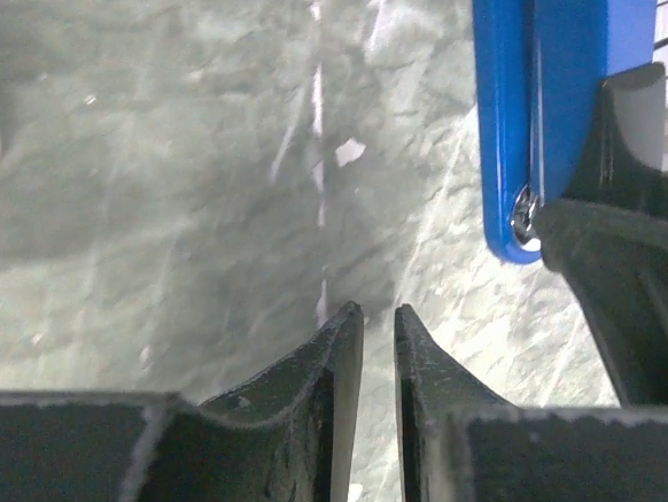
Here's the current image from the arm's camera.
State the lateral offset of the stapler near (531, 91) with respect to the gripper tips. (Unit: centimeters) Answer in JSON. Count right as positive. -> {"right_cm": 4.5}
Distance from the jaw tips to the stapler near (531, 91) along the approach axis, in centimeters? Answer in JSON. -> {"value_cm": 4.7}
